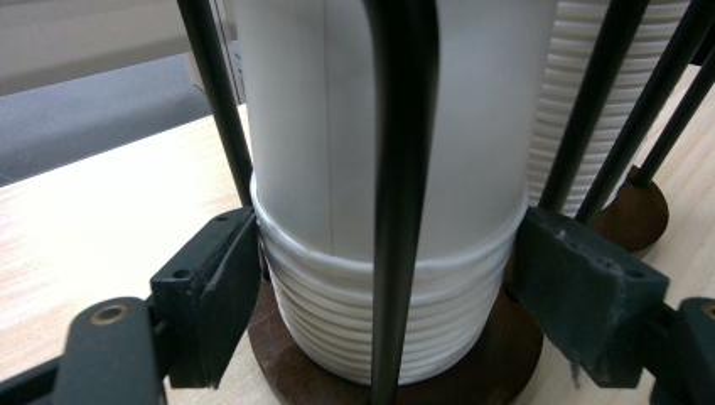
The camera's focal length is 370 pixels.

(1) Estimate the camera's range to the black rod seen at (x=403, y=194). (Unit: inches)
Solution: 1.6 in
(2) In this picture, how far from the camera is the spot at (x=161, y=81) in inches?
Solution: 66.2 in
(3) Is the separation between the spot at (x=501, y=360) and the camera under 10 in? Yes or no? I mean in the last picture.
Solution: yes
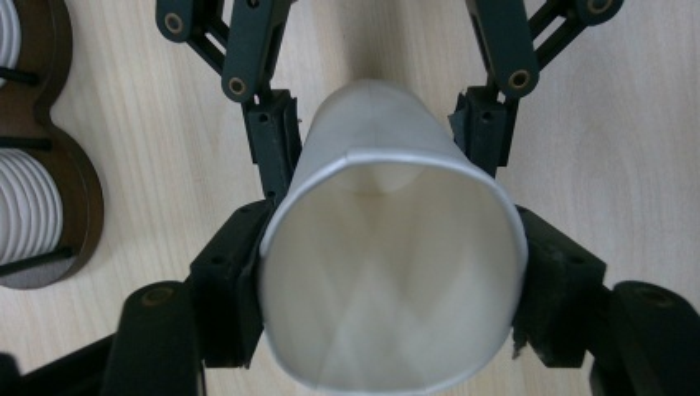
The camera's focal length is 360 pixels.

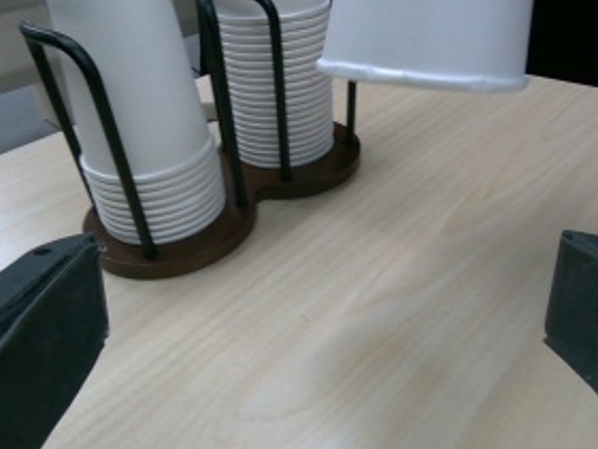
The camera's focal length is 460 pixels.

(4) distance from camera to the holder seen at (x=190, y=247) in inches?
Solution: 9.9 in
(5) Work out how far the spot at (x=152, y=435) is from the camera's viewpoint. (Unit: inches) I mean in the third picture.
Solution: 7.1 in
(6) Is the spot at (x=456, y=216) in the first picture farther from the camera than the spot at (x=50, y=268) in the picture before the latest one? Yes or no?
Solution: no
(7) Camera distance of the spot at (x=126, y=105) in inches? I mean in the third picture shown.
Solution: 8.3 in
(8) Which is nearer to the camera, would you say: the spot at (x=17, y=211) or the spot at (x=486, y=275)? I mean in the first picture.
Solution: the spot at (x=486, y=275)
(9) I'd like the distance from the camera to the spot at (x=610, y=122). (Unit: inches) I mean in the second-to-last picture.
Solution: 6.8 in
